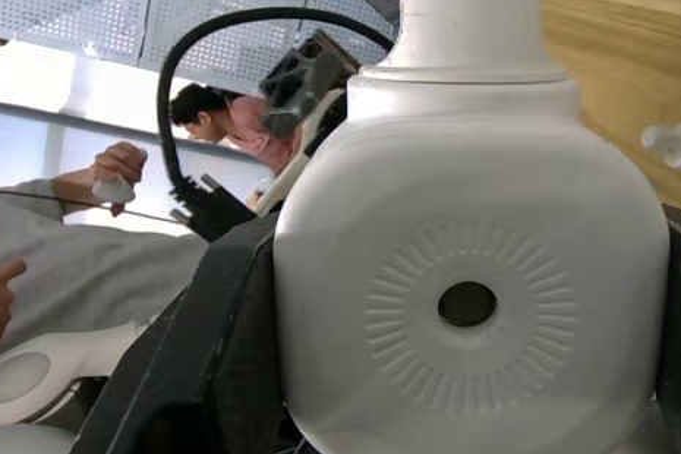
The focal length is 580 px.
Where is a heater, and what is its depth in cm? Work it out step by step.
Position in the image: (472, 295)
Opposite edges: (274, 238), (667, 238)
Apparent size = 667 - 274 = 393 px
Physical size: about 5.5 cm
Distance from the camera = focal length * physical size / apparent size = 580 * 5.5 / 393 = 8.1 cm
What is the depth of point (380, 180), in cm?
7.6
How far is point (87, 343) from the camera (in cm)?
40.3
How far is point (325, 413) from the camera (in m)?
0.083
